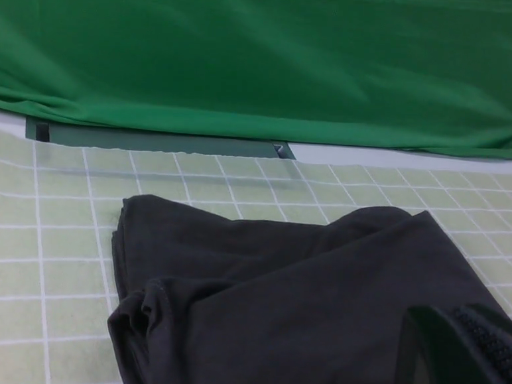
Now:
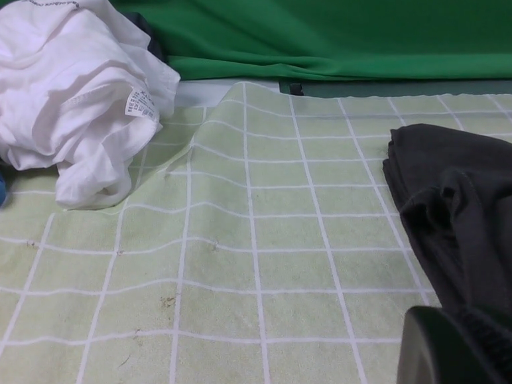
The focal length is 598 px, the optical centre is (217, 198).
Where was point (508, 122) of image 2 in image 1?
[227, 189]
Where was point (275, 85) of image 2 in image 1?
[22, 122]
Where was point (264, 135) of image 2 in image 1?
[1, 192]
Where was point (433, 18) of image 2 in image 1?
[177, 77]
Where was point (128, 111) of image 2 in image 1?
out of view
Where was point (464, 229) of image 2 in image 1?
[156, 344]
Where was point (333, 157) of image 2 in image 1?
[68, 223]
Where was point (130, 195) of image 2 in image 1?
out of view
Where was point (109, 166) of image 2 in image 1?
out of view
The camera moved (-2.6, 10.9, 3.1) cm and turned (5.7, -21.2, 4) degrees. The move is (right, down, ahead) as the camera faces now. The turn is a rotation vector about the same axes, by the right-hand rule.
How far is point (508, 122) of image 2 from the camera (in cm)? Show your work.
In image 1: (227, 189)
Lens distortion: small
Without the rotation = (227, 189) rotated by (-5.7, 21.2, -4) degrees = (462, 242)
Parallax in y = 242 - 122 = 120 px
Pixels from centre = 242 - 198 = 44 px
Depth = (focal length * move down - pixels from centre * move ahead) / parallax = (598 * 10.9 - 44 * 3.1) / 120 = (6518.2 - 136.4) / 120 = 6381.8 / 120 = 53.2 cm
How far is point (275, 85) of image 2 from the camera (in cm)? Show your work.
In image 1: (22, 122)
Lens distortion: small
Without the rotation = (22, 122) rotated by (-5.7, 21.2, -4) degrees = (248, 190)
Parallax in y = 190 - 85 = 105 px
Pixels from centre = 190 - 198 = -8 px
Depth = (focal length * move down - pixels from centre * move ahead) / parallax = (598 * 10.9 - (-8) * 3.1) / 105 = (6518.2 - (-24.8)) / 105 = 6543 / 105 = 62.3 cm
